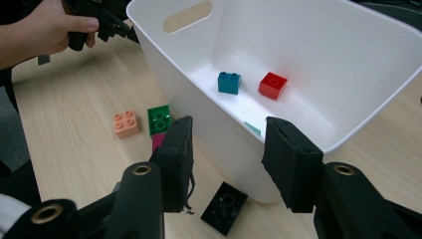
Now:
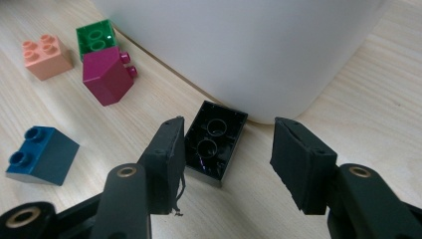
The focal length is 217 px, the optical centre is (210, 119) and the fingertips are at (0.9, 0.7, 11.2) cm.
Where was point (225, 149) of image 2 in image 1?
[232, 213]
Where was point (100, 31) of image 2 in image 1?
[162, 113]
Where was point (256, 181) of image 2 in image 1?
out of view
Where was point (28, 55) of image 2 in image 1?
[117, 125]
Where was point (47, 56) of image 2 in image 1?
[128, 126]
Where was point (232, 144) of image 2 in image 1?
[237, 209]
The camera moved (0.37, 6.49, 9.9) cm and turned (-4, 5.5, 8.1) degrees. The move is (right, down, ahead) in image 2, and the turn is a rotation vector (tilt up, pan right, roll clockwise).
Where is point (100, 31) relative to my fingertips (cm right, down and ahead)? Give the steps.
Same point in image 1: (162, 113)
Lens distortion: small
Without the rotation = (162, 113) rotated by (4, -5.5, -8.1) degrees = (138, 106)
Disparity in y = 106 - 31 = 75 px
Pixels from centre = 106 - 119 = -13 px
Depth = (focal length * move down - pixels from centre * move ahead) / disparity = (217 * 6.49 - (-13) * 9.9) / 75 = (1408.33 - (-128.7)) / 75 = 1537.03 / 75 = 20.5 cm
Right of the camera = (x - centre x) * depth / focal length = (100 - 210) * 20.5 / 217 = -10.4 cm
Down from the camera = (y - centre y) * depth / focal length = (31 - 119) * 20.5 / 217 = -8.3 cm
From the fingertips = (right, down, depth) - fingertips = (-10.4, -8.3, 20.5) - (0.9, 0.7, 11.2) = (-11.3, -9.0, 9.3) cm
Between the fingers? no
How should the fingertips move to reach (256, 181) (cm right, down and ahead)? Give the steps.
Same point in image 1: out of view, so can't triangulate
Depth by eye ~ 14.4 cm
Right of the camera = (x - centre x) * depth / focal length = (256 - 210) * 14.4 / 217 = 3.1 cm
Down from the camera = (y - centre y) * depth / focal length = (181 - 119) * 14.4 / 217 = 4.1 cm
From the fingertips = (right, down, depth) - fingertips = (3.1, 4.1, 14.4) - (0.9, 0.7, 11.2) = (2.2, 3.4, 3.2) cm
Between the fingers? no
